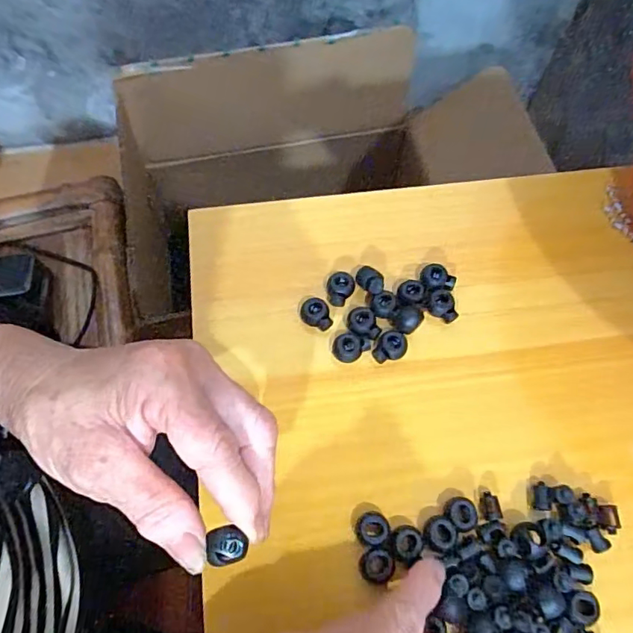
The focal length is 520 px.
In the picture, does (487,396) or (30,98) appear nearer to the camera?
(487,396)

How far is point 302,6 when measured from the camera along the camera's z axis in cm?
84.6

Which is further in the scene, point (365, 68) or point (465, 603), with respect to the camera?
point (365, 68)

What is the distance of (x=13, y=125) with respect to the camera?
95.8 centimetres

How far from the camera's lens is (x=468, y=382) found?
0.316 meters

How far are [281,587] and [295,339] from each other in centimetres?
13.8

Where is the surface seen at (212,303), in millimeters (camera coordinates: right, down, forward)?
(-67, -8, 333)

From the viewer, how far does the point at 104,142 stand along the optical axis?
1002mm

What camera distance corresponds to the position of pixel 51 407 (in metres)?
0.205

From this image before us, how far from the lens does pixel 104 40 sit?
0.845 meters

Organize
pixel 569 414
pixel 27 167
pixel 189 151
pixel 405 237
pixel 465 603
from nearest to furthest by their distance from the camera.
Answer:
pixel 465 603 < pixel 569 414 < pixel 405 237 < pixel 189 151 < pixel 27 167

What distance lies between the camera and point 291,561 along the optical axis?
10.78 inches

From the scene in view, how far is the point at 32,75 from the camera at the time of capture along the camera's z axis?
34.42 inches

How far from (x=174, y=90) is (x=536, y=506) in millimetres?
635

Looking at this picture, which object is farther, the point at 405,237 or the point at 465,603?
the point at 405,237

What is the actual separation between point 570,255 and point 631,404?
0.340 feet

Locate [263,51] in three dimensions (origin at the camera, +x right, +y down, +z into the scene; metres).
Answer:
(-0.067, -0.335, 0.657)

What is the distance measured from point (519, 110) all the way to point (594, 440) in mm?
562

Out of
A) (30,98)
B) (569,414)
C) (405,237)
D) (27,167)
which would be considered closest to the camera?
(569,414)

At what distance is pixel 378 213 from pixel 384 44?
1.379 feet

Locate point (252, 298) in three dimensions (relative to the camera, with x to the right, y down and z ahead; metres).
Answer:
(-0.041, -0.012, 0.337)

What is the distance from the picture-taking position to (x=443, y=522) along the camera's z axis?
0.895 feet

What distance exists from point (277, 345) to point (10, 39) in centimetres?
81.2
